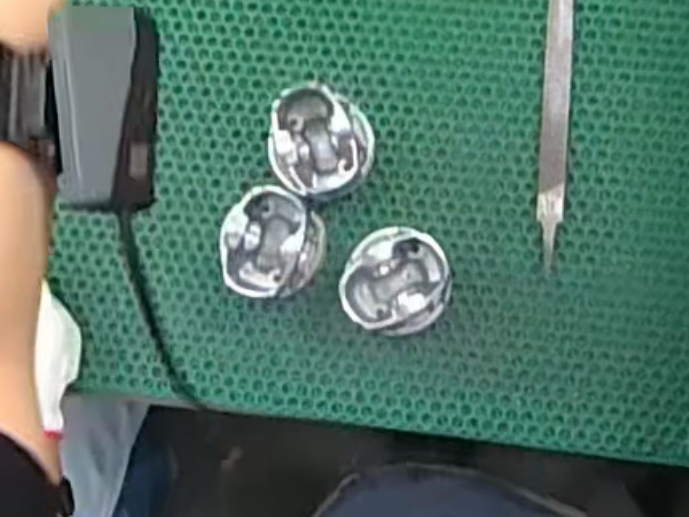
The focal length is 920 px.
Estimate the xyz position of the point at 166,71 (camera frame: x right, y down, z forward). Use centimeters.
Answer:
(-14.3, -15.1, 75.9)

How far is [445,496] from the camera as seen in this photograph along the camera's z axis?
674 mm

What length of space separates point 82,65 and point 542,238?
45.3 cm

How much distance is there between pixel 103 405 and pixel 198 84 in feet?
1.127

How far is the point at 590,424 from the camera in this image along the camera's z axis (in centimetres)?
68.7

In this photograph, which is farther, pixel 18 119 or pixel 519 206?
pixel 519 206

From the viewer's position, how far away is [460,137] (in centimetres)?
72.2

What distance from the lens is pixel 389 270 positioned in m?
0.705

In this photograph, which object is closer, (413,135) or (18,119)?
(18,119)

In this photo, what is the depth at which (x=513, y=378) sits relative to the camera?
0.701m

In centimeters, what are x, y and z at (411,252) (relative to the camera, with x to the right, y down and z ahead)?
(5.2, -0.4, 69.9)

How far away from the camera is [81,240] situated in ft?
2.468

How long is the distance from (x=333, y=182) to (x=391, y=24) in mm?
138

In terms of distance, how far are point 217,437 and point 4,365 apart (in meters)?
1.146

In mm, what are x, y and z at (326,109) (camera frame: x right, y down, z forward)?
(-13, -113, 706)

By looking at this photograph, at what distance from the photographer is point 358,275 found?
697mm

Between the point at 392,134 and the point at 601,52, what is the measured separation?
175mm

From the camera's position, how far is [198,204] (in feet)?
2.464

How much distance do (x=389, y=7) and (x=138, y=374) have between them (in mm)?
357

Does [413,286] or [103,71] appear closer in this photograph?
[103,71]

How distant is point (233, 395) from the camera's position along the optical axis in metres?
0.732
